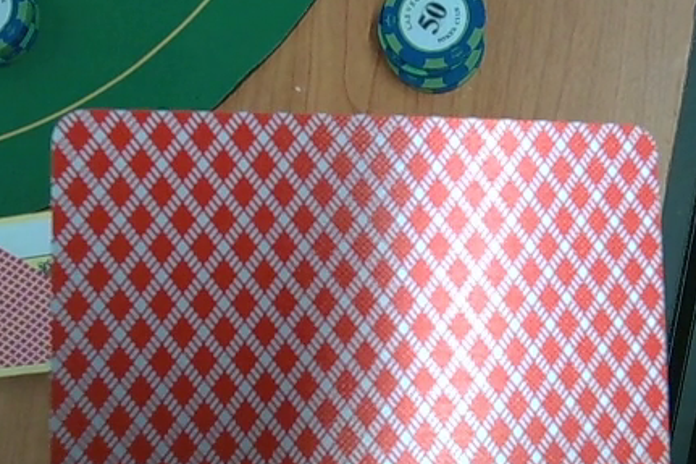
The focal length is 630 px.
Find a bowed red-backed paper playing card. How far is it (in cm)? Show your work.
Position in the image: (360, 421)
Endpoints: (54, 392), (664, 392)
Size in pixels = 664 - 54 = 610 px
True size ≈ 6.3 cm
Depth = focal length · true size / size in pixels = 630 · 6.3 / 610 = 6.5 cm
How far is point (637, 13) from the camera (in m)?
0.25
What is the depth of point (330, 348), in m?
0.06
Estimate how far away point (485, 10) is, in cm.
24.4
